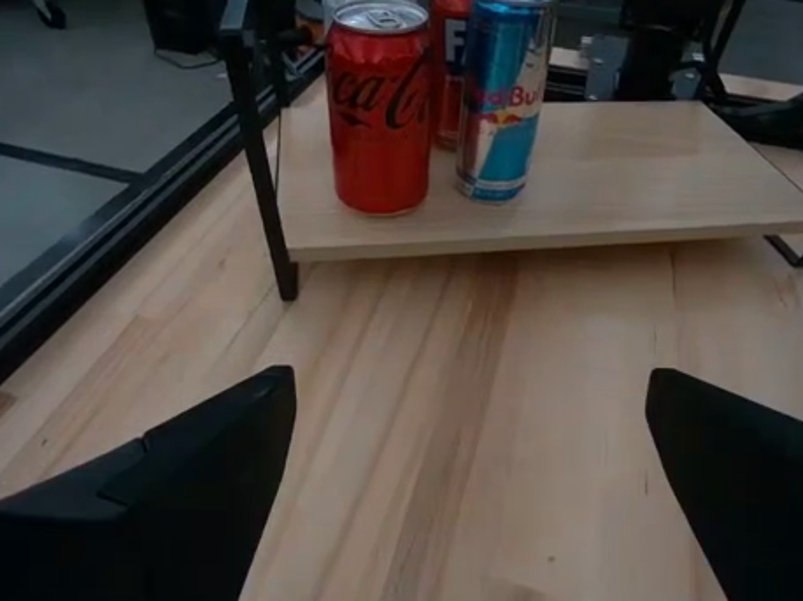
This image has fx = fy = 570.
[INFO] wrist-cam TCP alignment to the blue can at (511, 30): Right by 38 mm, up by 89 mm.
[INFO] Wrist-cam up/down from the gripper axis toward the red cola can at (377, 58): Up.
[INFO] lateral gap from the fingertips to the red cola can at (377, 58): Left by 37 mm.
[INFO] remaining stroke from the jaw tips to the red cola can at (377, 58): 239 mm.
